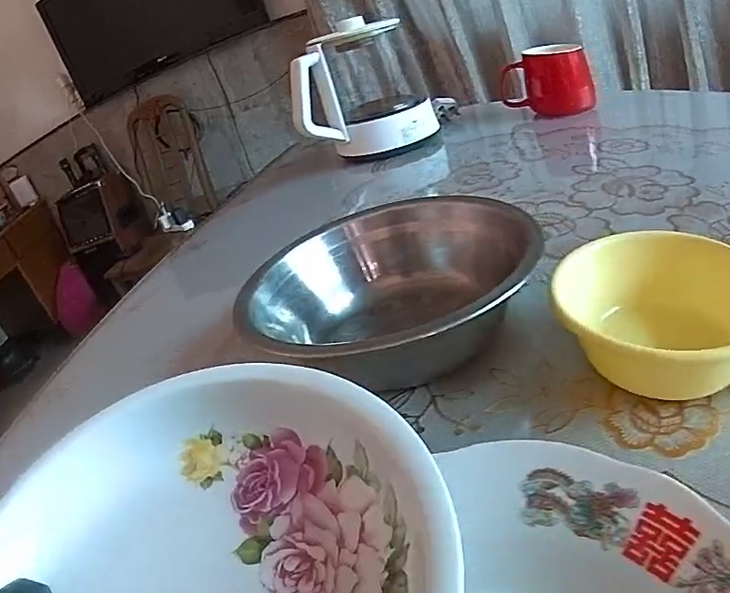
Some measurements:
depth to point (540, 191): 48.5 centimetres.
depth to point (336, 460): 13.5 centimetres.
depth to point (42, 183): 265.8 centimetres.
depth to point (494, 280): 31.3 centimetres.
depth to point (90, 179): 251.8 centimetres.
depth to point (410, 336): 24.5 centimetres.
